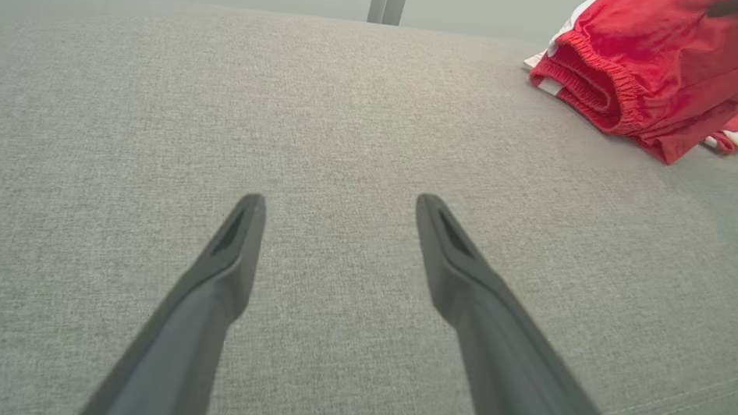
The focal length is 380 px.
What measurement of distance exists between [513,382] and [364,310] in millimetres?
133

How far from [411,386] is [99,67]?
0.991 ft

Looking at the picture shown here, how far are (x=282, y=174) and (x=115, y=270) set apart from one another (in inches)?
4.09

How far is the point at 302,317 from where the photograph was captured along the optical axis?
18.1 centimetres

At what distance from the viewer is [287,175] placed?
0.752 ft

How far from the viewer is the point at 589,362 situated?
0.715 feet

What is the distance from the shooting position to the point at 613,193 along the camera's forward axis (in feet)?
0.99

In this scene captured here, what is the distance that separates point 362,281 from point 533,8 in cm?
89.7

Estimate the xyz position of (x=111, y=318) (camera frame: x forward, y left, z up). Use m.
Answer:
(0.154, 0.112, -0.049)

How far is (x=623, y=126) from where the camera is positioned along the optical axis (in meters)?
0.35

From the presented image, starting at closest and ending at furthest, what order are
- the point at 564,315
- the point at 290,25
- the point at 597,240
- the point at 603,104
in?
the point at 564,315 → the point at 597,240 → the point at 603,104 → the point at 290,25

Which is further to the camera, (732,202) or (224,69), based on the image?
(732,202)

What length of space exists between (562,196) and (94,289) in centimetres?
29.2

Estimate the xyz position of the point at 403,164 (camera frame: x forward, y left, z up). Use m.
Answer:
(0.263, -0.023, 0.029)

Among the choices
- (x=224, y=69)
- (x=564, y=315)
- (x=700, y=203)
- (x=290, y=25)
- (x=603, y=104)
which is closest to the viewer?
(x=564, y=315)

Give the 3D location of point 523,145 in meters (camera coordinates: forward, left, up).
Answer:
(0.314, -0.121, 0.050)

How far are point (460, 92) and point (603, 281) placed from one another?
0.19 m

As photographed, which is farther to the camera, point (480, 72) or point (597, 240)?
point (480, 72)

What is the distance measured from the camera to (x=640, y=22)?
0.35 m

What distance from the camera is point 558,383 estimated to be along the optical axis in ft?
0.20

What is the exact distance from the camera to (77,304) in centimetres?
15.2

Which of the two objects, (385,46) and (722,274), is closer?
(722,274)

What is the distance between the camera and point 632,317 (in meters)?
0.24
